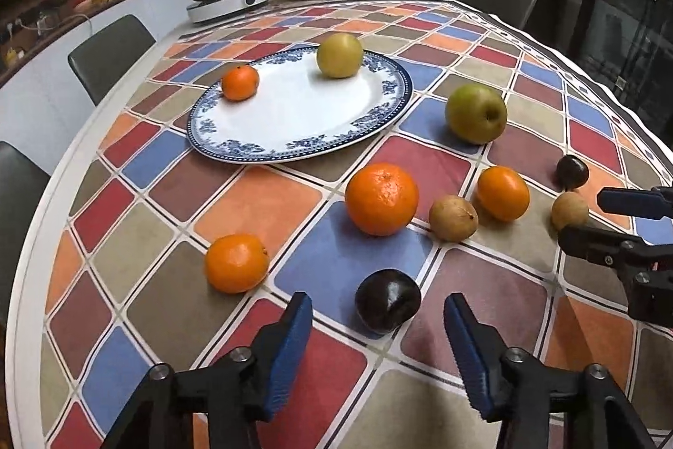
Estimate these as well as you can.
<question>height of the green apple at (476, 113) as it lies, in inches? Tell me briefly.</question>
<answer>Its top is 1.7 inches up.</answer>
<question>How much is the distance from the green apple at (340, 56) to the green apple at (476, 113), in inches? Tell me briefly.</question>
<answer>Straight line: 5.9 inches.</answer>
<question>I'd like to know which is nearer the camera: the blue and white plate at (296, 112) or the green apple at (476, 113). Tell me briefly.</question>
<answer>Closer: the green apple</answer>
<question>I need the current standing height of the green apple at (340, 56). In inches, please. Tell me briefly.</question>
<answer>It stands 1.8 inches high.</answer>
